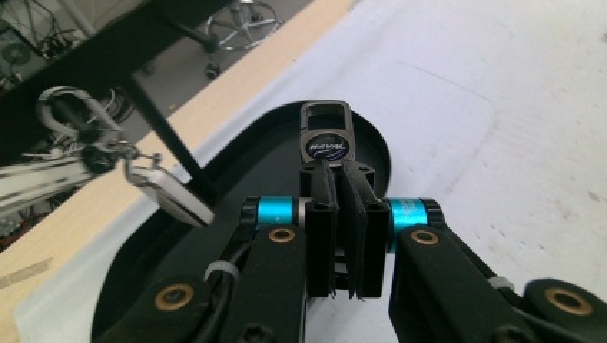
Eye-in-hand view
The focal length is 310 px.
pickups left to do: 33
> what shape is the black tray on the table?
a rounded oval
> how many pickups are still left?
33 pickups
> Which is the closer of the two, pixel (x=287, y=26) or the black oval tray at (x=215, y=236)? Answer in a sentence.
It's the black oval tray at (x=215, y=236).
> Is pixel (x=125, y=85) or is pixel (x=574, y=79) the farther one from the camera? Answer in a sentence.
My answer is pixel (x=574, y=79).
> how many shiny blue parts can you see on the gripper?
there are two shiny blue parts.
> Can you tell me which is farther away, pixel (x=407, y=75) or pixel (x=541, y=126)? Answer in a sentence.
Pixel (x=407, y=75) is further away.
> Using depth, how far is the black oval tray at (x=215, y=236) from pixel (x=407, y=75)? Measure in centimeters. Tell me briefly.
approx 28.3 centimetres
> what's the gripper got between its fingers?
it's holding a metal keychain clip with a dark round badge on it.
